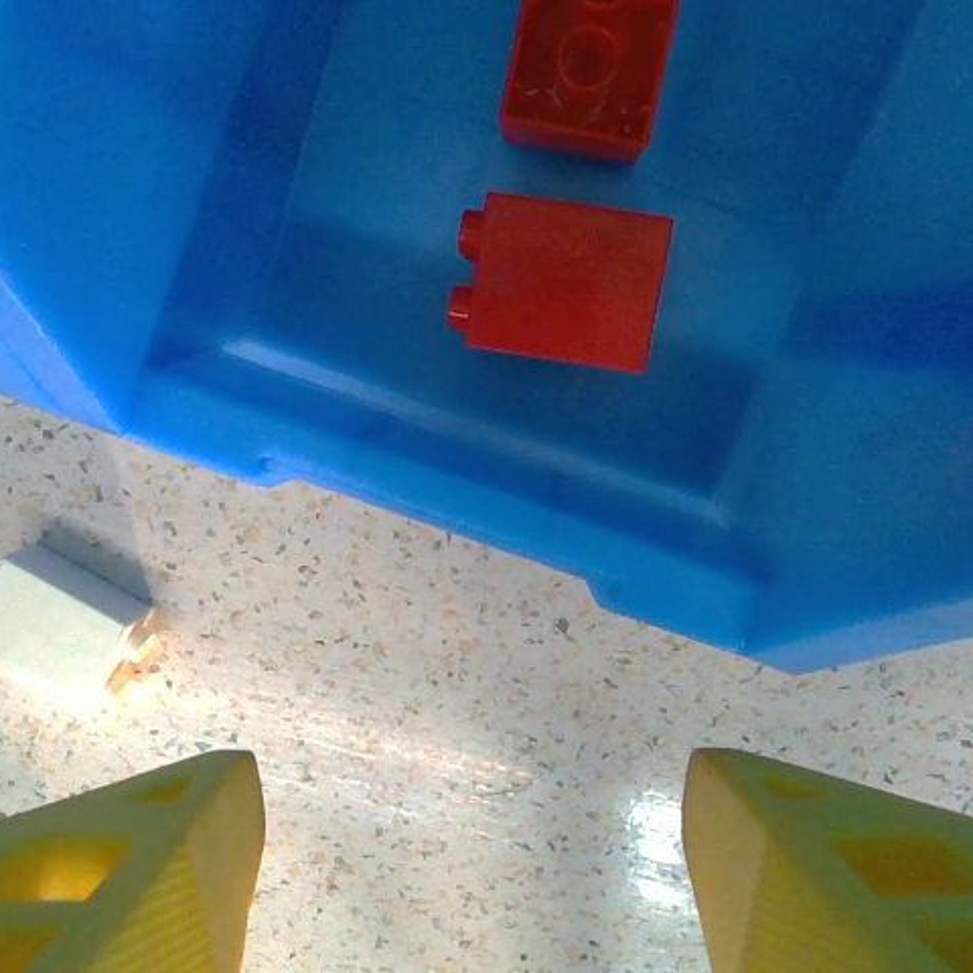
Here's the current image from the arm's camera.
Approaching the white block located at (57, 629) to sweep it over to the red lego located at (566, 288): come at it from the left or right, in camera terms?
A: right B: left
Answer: B: left
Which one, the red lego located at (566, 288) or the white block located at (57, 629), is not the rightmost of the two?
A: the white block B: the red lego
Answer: A: the white block
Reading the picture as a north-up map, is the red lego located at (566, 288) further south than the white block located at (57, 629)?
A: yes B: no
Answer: B: no
